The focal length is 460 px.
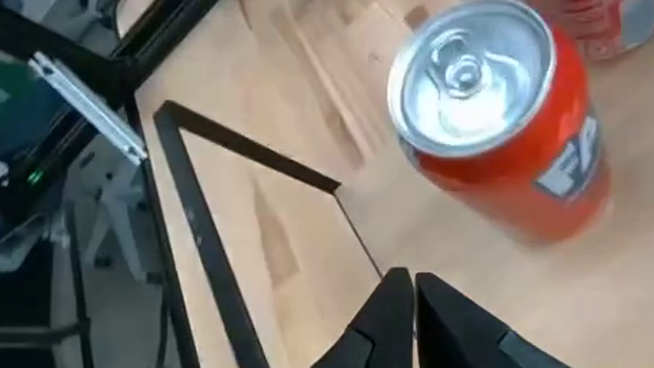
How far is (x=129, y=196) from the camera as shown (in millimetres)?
2008

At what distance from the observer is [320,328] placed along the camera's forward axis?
34.9cm

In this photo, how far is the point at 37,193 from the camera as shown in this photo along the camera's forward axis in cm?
70.1

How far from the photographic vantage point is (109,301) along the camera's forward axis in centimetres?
192.9

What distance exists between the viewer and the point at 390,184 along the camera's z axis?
294 mm

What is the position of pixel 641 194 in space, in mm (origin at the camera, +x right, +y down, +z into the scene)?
(151, 5, 206)

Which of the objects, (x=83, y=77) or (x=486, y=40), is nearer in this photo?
(x=486, y=40)

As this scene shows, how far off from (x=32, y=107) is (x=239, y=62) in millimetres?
1451

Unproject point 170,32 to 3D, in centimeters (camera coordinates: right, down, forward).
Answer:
(-18.4, -18.0, 58.4)

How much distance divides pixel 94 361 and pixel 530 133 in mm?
2114

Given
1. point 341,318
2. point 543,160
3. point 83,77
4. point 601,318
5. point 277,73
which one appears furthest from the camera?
point 83,77

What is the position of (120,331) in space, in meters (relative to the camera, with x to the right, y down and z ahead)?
(-0.785, 0.569, 1.836)

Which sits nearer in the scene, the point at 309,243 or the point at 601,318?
the point at 601,318

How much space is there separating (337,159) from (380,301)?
306mm

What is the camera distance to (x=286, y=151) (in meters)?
0.426

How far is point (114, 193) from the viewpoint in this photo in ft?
6.729

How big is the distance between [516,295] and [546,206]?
0.076 m

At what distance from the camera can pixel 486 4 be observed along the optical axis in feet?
0.482

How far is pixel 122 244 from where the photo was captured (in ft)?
6.476

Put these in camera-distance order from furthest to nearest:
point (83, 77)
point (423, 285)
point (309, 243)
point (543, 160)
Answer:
point (83, 77), point (309, 243), point (543, 160), point (423, 285)

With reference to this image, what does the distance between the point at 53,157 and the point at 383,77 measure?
50.8 cm

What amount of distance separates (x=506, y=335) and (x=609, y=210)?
0.183 metres

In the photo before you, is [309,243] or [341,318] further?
[309,243]
